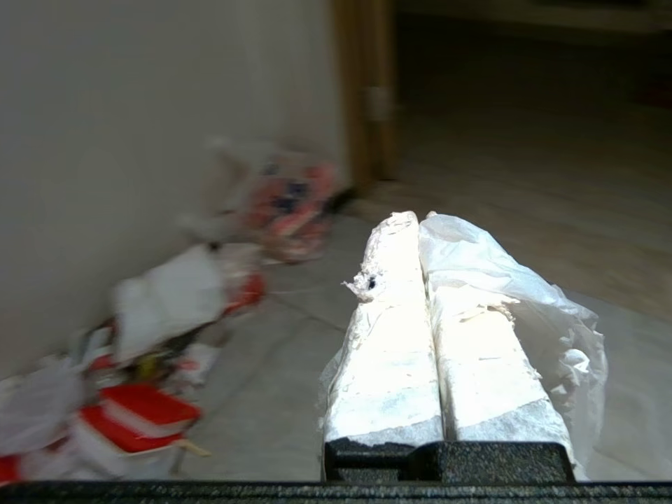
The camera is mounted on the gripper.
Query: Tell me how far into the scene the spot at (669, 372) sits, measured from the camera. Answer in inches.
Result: 31.9 inches
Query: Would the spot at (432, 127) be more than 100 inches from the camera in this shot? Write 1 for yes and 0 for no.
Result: 0
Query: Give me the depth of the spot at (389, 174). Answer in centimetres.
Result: 143.2 centimetres
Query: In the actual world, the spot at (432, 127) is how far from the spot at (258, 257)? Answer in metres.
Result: 0.961 metres
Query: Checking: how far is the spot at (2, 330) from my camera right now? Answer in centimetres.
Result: 90.4 centimetres
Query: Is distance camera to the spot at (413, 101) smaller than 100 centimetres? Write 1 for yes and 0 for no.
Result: 0
